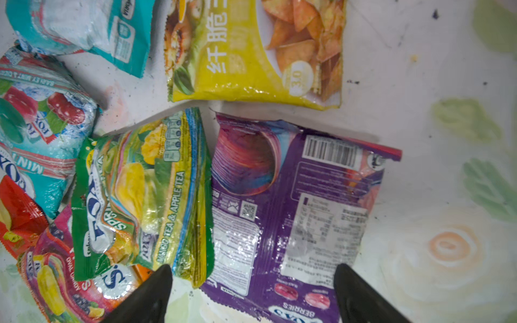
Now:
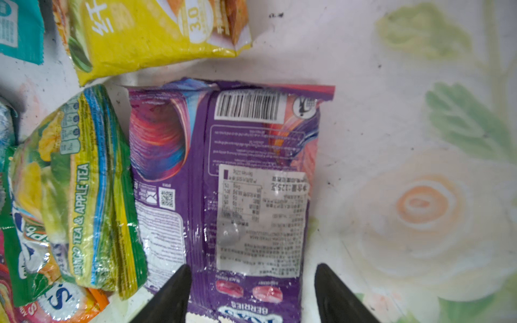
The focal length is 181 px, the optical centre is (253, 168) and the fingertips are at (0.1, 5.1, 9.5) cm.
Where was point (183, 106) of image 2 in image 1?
[275, 141]
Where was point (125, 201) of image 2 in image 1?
[206, 206]
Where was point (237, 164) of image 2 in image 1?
[316, 195]
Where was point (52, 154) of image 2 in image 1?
[156, 159]
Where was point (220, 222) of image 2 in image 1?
[292, 237]
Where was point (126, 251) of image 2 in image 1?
[201, 248]
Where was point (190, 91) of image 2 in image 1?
[277, 128]
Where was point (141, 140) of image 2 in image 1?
[231, 160]
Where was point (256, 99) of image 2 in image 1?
[337, 148]
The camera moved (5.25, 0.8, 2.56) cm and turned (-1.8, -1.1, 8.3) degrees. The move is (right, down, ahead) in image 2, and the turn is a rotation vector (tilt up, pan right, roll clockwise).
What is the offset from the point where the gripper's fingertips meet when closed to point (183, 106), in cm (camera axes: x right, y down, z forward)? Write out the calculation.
Match in image 1: (275, 141)
Lens distortion: small
With the camera's turn undone = (275, 141) rotated by (1.8, 1.1, -8.3) degrees = (274, 132)
Parallax in x = 274 - 183 = 91 px
Pixels from centre = 274 - 253 = 21 px
Depth = (focal length × move right - pixels from centre × move ahead) / parallax = (181 × 5.25 - 21 × 2.56) / 91 = (950.25 - 53.76) / 91 = 896.49 / 91 = 9.9 cm
Right of the camera ≈ -3.8 cm
Down from the camera ≈ -3.2 cm
From the fingertips = (right, down, depth) - fingertips = (-3.8, -3.2, 9.9) - (0.1, 5.1, 9.5) = (-3.9, -8.3, 0.4) cm
Between the fingers? no
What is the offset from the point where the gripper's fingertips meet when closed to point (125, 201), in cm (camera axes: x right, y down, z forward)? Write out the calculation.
Match in image 1: (206, 206)
Lens distortion: small
With the camera's turn undone = (206, 206) rotated by (1.8, 1.1, -8.3) degrees = (215, 206)
Parallax in x = 215 - 125 = 90 px
Pixels from centre = 215 - 253 = -38 px
Depth = (focal length × move right - pixels from centre × move ahead) / parallax = (181 × 5.25 - (-38) × 2.56) / 90 = (950.25 - (-97.28)) / 90 = 1047.53 / 90 = 11.6 cm
Right of the camera = (x - centre x) × depth / focal length = (125 - 253) × 11.6 / 181 = -8.2 cm
Down from the camera = (y - centre y) × depth / focal length = (201 - 168) × 11.6 / 181 = 2.1 cm
From the fingertips = (right, down, depth) - fingertips = (-8.2, 2.1, 11.6) - (0.1, 5.1, 9.5) = (-8.3, -3.0, 2.1) cm
Between the fingers? no
